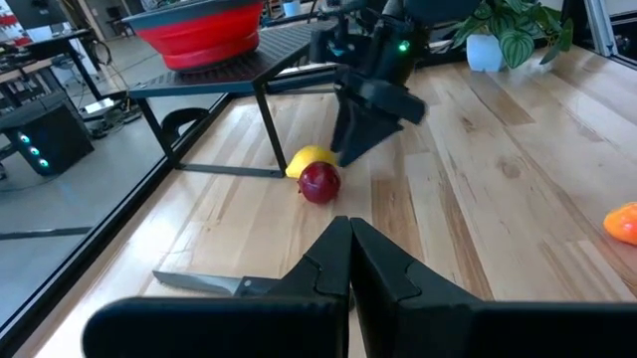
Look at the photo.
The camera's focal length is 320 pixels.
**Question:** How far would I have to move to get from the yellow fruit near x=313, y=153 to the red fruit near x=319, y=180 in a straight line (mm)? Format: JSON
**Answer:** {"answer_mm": 61}

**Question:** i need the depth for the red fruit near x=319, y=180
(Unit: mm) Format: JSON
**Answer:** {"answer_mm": 357}

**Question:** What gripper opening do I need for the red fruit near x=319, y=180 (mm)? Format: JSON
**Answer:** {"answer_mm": 46}

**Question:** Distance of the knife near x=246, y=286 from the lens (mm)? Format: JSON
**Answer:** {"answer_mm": 282}

